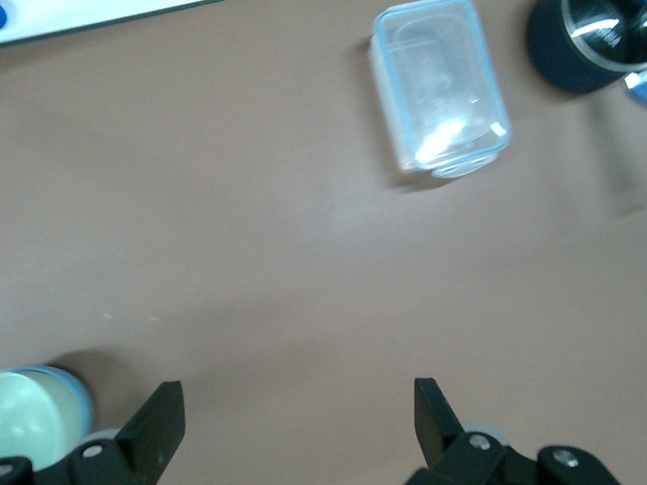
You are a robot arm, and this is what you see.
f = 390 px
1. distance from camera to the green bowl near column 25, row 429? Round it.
42 centimetres
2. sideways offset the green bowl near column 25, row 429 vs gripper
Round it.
left 31 centimetres
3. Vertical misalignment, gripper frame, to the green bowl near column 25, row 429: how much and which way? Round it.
down 17 centimetres
